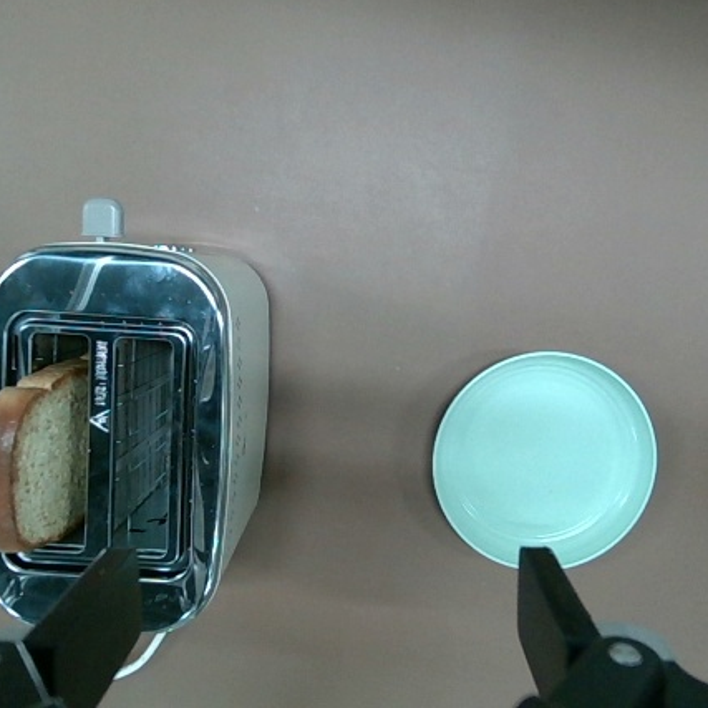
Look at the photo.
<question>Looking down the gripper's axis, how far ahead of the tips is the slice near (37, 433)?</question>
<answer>Approximately 8.0 in.</answer>
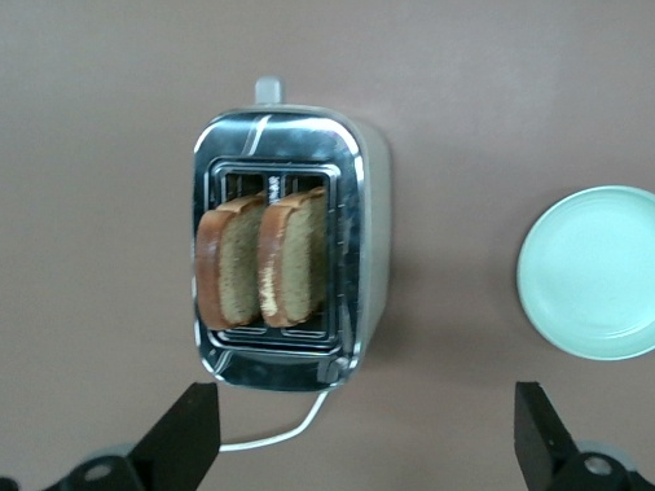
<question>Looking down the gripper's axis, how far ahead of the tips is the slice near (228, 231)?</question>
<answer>Approximately 9.2 in.</answer>
